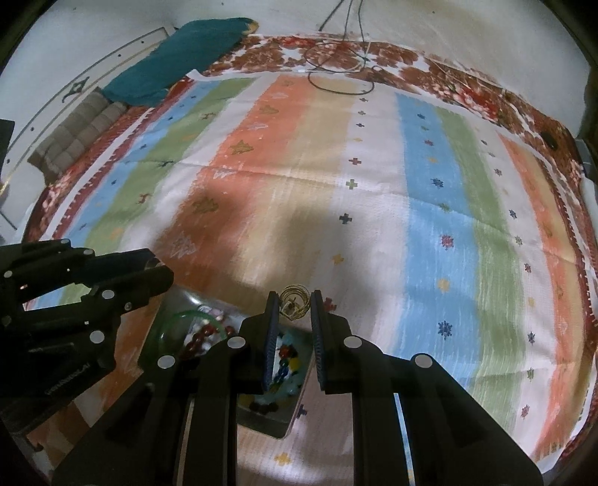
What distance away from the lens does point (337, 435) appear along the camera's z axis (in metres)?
0.160

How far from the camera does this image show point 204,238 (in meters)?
0.274

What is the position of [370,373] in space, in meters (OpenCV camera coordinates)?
(0.023, 0.040, 0.062)

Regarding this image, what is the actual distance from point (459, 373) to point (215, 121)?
58.3cm

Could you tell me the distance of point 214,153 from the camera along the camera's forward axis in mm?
356

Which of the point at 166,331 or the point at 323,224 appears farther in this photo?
the point at 323,224

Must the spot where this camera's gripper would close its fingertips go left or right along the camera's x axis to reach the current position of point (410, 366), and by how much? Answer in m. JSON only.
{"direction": "right", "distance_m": 0.038}

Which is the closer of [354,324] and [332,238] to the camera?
[354,324]

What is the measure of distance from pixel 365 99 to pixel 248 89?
29.0cm

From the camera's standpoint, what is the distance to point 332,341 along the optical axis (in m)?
0.080

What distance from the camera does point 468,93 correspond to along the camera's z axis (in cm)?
48.0

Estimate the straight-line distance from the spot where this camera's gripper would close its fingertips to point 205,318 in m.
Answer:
0.123

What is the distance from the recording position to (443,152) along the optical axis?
0.352m

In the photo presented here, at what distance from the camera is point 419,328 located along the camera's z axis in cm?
21.1

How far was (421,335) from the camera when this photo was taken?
0.207 m

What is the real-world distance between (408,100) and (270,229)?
1.641 feet

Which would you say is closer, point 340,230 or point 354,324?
point 354,324

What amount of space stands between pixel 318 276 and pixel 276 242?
6.6 centimetres

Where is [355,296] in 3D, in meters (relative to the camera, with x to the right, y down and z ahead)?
(0.062, 0.055, 0.236)

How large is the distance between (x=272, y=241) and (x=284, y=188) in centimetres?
8.4

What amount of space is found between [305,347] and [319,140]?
0.317 meters

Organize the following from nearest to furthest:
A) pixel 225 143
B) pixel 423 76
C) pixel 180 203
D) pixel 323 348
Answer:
pixel 323 348, pixel 180 203, pixel 225 143, pixel 423 76

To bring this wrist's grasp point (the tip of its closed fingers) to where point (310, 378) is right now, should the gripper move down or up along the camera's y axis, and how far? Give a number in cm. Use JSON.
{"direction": "down", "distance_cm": 9.4}

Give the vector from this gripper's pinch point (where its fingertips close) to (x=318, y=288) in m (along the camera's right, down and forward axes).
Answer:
(0.020, 0.010, 0.114)

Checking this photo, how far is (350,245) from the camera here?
0.266 metres

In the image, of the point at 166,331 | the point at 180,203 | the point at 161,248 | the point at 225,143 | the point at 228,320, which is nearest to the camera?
the point at 166,331

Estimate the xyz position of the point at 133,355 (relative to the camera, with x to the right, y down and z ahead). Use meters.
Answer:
(-0.193, 0.130, 0.195)
